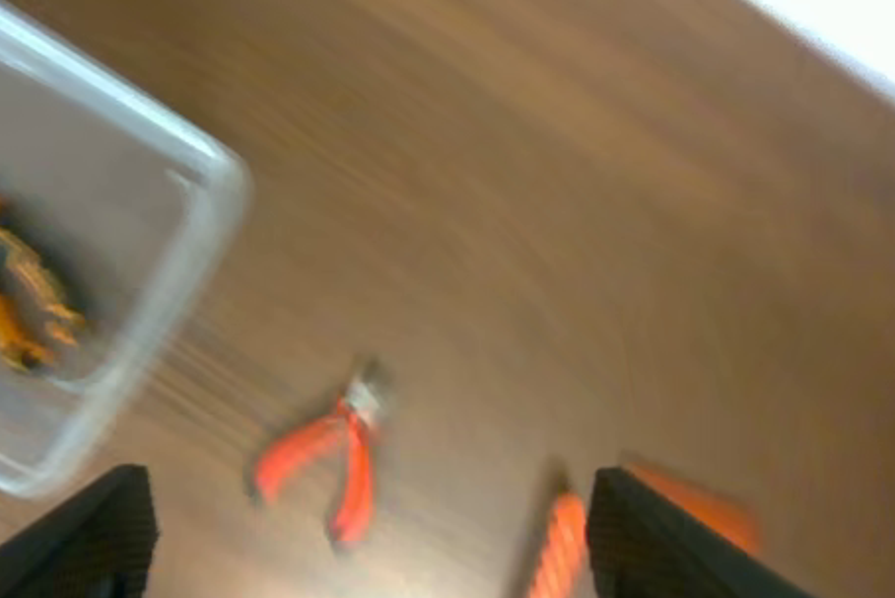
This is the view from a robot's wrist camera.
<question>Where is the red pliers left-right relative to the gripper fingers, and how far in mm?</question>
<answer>7 millimeters to the left, roughly.</answer>
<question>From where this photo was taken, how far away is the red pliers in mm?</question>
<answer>Depth: 397 millimeters.</answer>
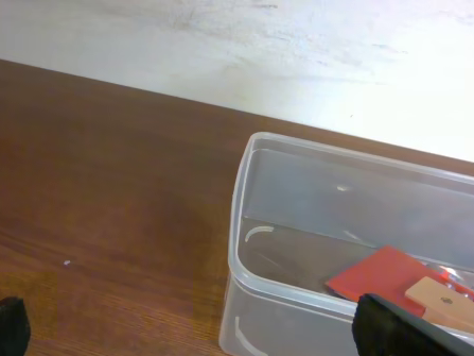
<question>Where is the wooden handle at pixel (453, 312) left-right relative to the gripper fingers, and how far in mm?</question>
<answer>199 millimeters to the right, roughly.</answer>
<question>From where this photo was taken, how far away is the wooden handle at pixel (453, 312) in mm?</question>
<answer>Depth: 262 millimeters.</answer>
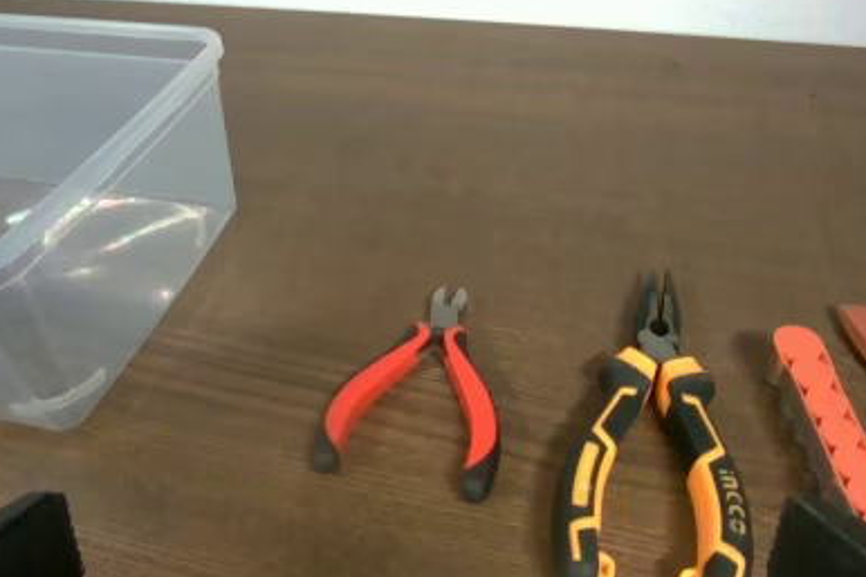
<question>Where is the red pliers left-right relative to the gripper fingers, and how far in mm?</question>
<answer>9 millimeters to the right, roughly.</answer>
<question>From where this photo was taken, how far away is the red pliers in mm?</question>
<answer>Depth: 322 millimeters.</answer>
